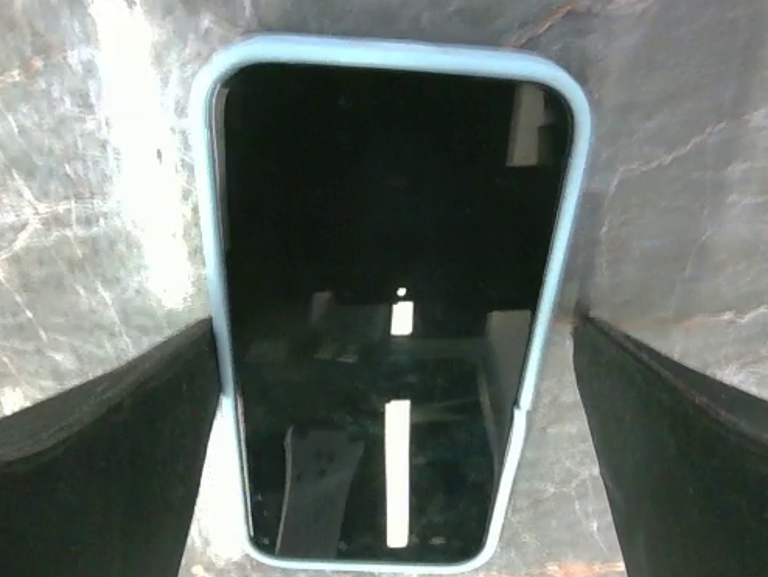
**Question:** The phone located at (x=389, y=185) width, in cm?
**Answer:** 7.9 centimeters.

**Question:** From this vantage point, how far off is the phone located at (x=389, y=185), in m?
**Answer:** 0.127 meters.

